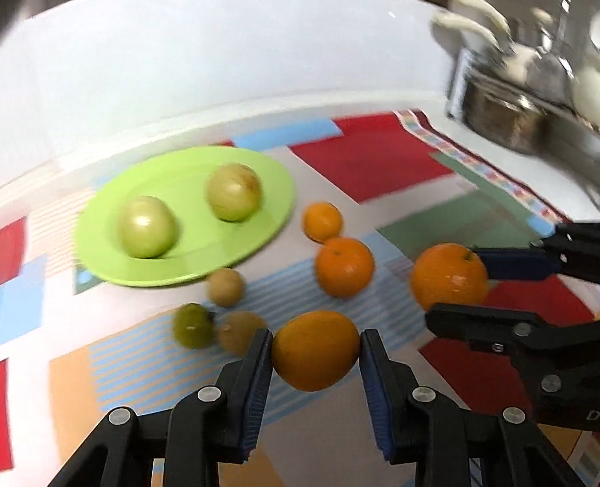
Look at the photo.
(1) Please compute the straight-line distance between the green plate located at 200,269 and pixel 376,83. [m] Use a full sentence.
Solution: The direct distance between the green plate located at 200,269 and pixel 376,83 works out to 0.45 metres.
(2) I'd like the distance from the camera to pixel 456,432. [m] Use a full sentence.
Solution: Looking through the camera, pixel 456,432 is about 0.06 metres away.
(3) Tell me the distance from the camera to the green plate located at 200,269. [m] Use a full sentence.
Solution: The picture puts the green plate located at 200,269 at a depth of 0.21 metres.
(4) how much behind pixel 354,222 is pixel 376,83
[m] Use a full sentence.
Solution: The additional distance from the camera to pixel 376,83, beyond pixel 354,222, is 0.19 metres.
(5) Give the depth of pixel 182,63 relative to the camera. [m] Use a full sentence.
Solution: The distance from the camera to pixel 182,63 is 0.31 metres.
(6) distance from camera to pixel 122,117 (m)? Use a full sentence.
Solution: The picture puts pixel 122,117 at a depth of 0.31 metres.
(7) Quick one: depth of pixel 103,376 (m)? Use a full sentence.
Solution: The distance between the lens and pixel 103,376 is 0.16 metres.
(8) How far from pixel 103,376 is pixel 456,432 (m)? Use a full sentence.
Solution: The vector from pixel 456,432 to pixel 103,376 has a length of 0.20 metres.
